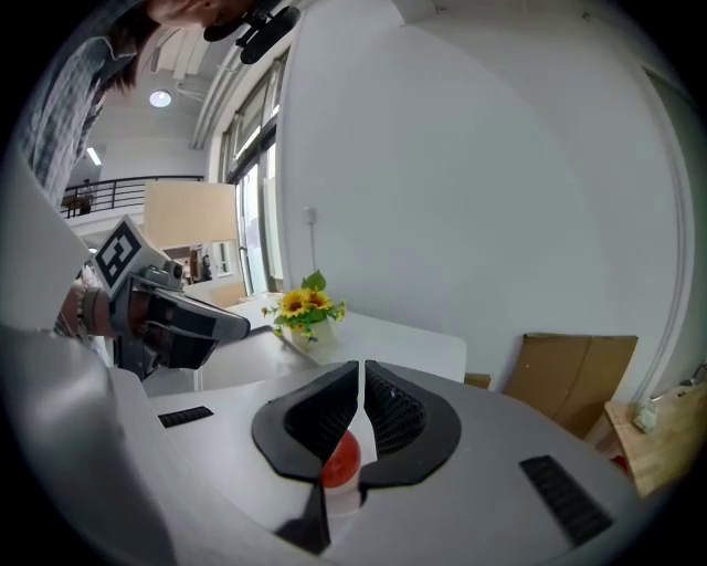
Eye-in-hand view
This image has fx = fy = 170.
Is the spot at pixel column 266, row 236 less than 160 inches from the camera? Yes.
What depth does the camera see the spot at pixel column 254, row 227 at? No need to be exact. 82 inches.
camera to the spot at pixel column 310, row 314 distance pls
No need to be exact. 16 inches.
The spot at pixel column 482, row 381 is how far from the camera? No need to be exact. 21 inches.
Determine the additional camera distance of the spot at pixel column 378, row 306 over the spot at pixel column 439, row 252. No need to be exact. 8 inches.
